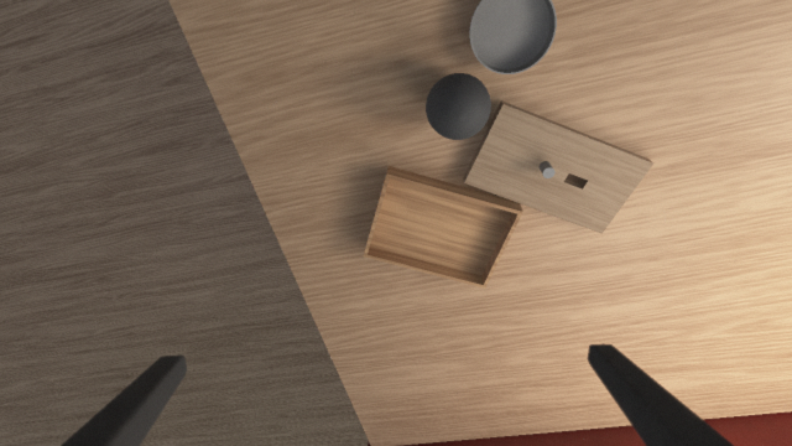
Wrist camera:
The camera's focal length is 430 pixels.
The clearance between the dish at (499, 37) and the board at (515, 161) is 1.2 in.
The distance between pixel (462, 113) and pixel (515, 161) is 4.4 in.
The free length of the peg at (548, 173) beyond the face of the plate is 0.8 in.
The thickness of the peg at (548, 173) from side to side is 0.5 in.
